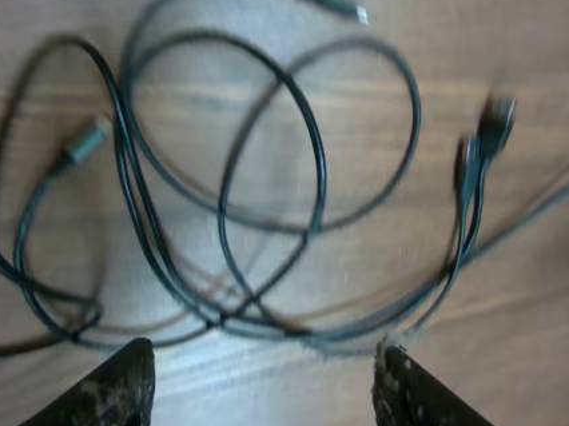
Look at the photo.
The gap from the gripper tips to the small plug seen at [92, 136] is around 0.194 metres.
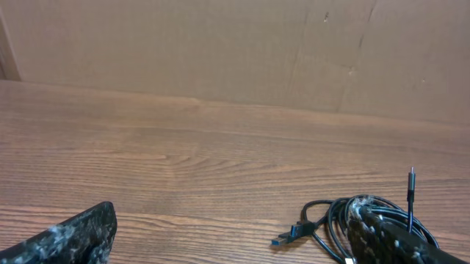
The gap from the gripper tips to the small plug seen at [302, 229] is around 0.213 metres.
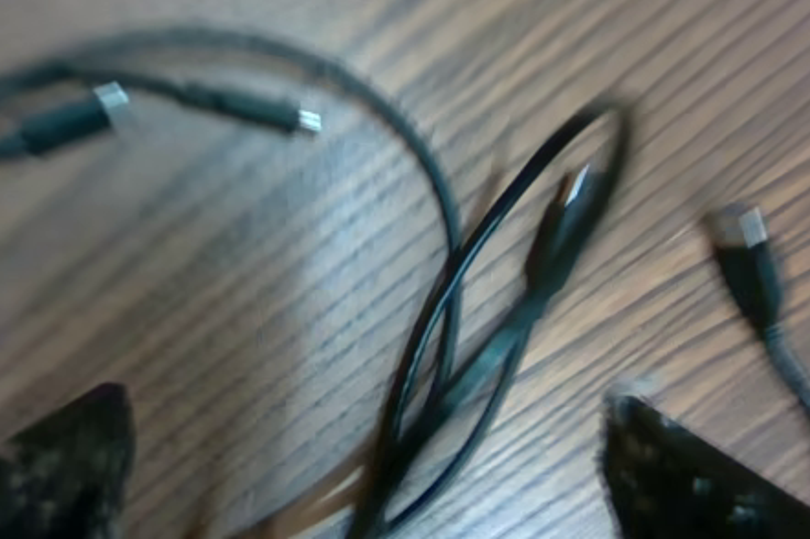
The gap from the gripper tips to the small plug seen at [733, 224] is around 0.174 metres.
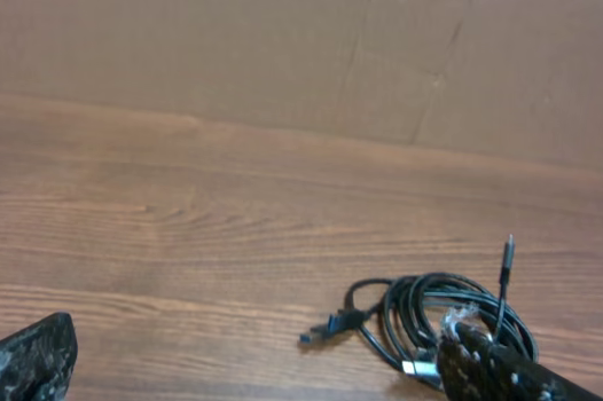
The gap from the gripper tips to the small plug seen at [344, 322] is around 0.216 metres.
